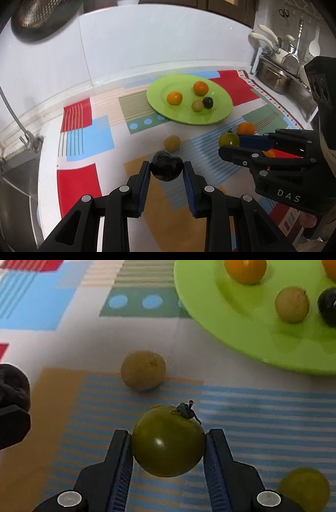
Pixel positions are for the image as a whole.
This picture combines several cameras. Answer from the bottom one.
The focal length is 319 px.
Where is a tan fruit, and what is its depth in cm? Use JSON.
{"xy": [143, 370], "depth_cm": 19.8}
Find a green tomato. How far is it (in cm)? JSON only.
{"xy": [168, 447], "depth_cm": 11.0}
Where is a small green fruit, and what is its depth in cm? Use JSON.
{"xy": [304, 488], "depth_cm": 13.6}
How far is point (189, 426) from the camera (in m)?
0.115
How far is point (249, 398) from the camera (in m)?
0.197
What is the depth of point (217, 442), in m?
0.108
